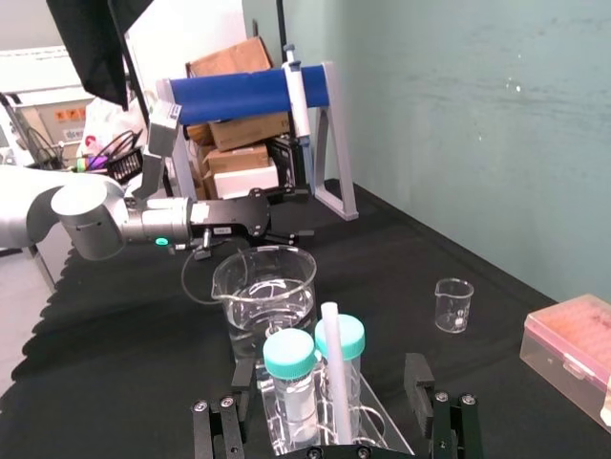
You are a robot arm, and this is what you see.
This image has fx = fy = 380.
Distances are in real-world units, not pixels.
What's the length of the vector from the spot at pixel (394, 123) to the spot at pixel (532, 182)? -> 50.0 cm
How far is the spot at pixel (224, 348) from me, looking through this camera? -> 42.6 cm
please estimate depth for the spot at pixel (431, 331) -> 42.8 cm
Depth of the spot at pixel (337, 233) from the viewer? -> 66.5 cm
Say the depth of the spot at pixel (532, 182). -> 75.6 cm
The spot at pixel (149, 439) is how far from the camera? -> 33.0 cm
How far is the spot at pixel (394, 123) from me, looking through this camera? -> 115.4 cm
